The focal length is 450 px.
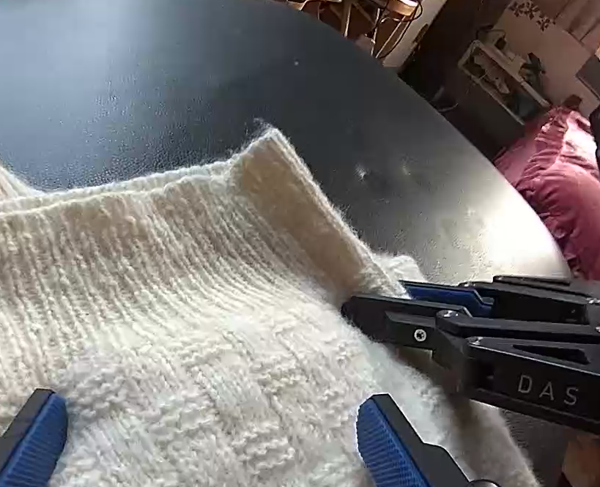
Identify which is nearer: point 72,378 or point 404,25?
point 72,378

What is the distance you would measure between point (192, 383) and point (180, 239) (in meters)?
0.06

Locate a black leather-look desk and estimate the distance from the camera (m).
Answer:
(80, 81), 0.245 m

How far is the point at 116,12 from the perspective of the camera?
32.9cm

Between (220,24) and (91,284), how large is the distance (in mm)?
344

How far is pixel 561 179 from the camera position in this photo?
2.490 ft

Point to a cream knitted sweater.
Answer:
(138,345)

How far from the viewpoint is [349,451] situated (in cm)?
14.1

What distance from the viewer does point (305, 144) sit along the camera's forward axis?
31.6cm

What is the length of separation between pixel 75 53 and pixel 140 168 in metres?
0.12

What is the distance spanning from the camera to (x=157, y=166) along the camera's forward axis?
229mm

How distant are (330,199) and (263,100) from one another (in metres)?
0.10

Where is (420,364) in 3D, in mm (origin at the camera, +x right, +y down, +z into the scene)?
(51, 49, 179)

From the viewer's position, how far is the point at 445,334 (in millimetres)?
159

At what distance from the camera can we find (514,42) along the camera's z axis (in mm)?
2212

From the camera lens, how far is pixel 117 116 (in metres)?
0.24

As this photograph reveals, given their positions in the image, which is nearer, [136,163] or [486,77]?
[136,163]

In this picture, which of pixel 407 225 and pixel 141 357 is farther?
pixel 407 225

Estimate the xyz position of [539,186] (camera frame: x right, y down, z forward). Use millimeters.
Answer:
(451, -110, 752)
